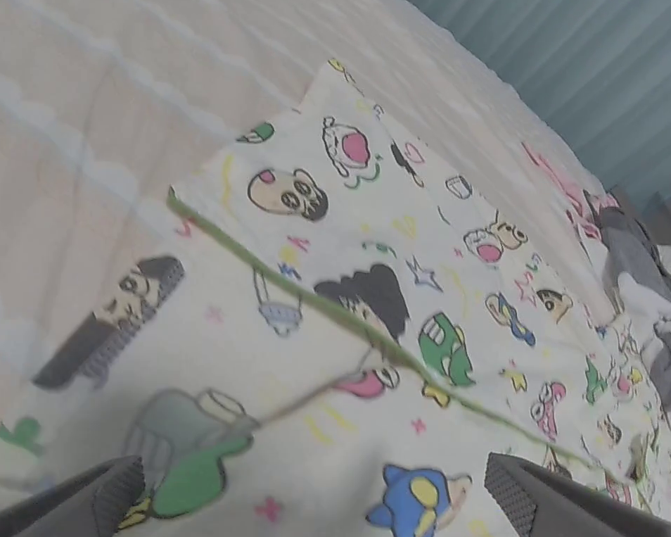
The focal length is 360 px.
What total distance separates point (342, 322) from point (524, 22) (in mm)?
1478

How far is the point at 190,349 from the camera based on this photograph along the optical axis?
0.119 meters

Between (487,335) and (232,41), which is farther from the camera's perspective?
(232,41)

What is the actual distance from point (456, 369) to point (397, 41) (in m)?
0.542

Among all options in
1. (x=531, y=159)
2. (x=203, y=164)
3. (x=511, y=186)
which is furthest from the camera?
(x=531, y=159)

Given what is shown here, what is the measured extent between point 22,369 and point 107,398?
30 mm

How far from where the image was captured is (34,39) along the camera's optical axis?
155 mm

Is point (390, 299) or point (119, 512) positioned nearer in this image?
point (119, 512)

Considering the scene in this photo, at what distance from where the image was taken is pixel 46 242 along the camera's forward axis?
112mm

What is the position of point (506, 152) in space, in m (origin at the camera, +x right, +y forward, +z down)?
(0.245, 0.489, -0.167)

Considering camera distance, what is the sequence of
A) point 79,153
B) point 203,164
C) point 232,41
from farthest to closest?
1. point 232,41
2. point 203,164
3. point 79,153

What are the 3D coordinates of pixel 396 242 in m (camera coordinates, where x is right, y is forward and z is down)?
(0.036, 0.213, -0.015)

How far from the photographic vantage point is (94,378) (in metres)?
0.096

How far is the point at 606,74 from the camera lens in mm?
1138

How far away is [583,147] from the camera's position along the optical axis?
4.511 ft

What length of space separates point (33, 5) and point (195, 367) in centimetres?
27.3

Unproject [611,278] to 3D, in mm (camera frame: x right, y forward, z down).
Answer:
(417, 477, 11)

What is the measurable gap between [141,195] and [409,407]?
0.151 meters

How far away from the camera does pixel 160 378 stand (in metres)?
0.107

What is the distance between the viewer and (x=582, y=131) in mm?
1330

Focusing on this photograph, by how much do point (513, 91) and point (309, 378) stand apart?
3.923 ft

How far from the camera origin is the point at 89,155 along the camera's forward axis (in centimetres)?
14.1
